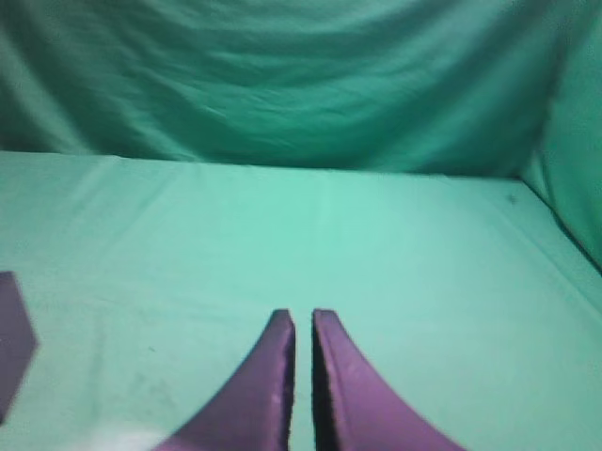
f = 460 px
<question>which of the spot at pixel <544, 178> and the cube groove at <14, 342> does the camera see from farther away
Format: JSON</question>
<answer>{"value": "spot at pixel <544, 178>"}</answer>
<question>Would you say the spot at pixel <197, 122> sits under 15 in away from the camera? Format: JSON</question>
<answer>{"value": false}</answer>
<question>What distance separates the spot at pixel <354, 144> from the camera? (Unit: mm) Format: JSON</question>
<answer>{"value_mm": 691}</answer>
